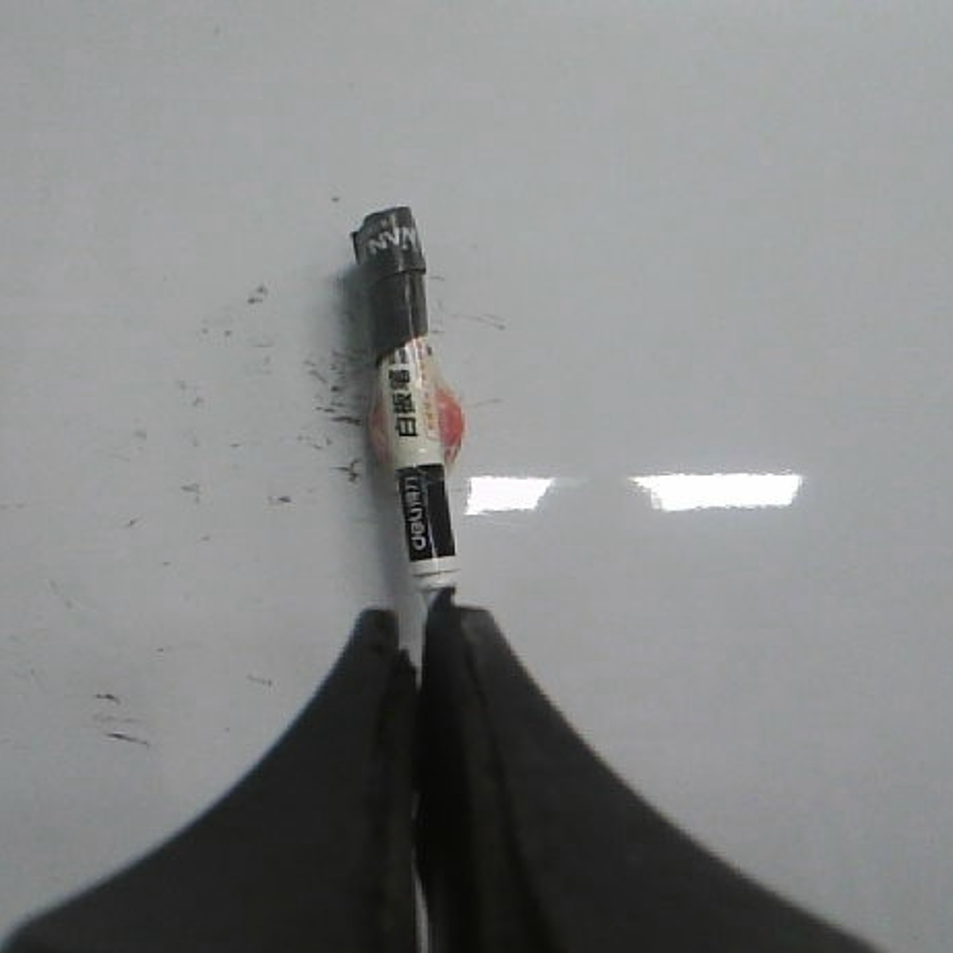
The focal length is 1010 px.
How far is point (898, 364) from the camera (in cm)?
33.6
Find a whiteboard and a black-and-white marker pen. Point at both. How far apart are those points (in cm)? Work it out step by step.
Whiteboard: at (81, 546), depth ≈ 32.3 cm
Black-and-white marker pen: at (416, 424), depth ≈ 30.3 cm
Difference across the image ≈ 11.3 cm
Depth difference = 32.3 - 30.3 = 2.0 cm
Straight-line distance = √(difference across the image² + depth difference²) = √(11.3² + 2.0²) = 11.5 cm
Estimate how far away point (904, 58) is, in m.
0.347
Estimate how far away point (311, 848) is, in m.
0.070
